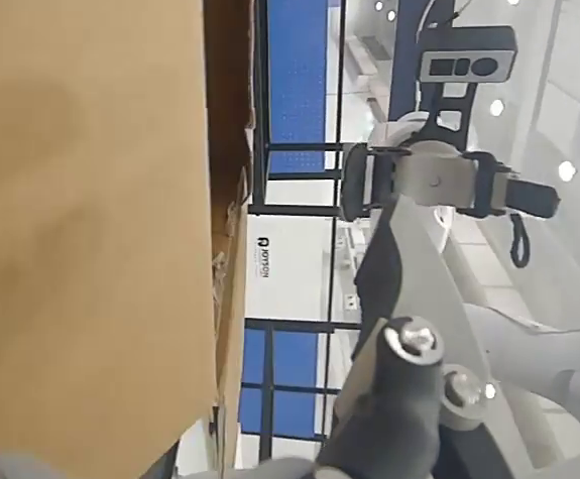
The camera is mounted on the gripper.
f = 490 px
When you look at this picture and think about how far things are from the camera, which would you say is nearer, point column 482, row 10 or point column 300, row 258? point column 300, row 258
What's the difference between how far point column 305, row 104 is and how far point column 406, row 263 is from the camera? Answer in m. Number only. 3.0
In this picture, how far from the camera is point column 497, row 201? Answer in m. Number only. 0.4
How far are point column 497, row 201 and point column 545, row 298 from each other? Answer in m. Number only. 6.4
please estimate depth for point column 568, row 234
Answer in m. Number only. 6.2
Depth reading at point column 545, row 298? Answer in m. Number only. 6.2
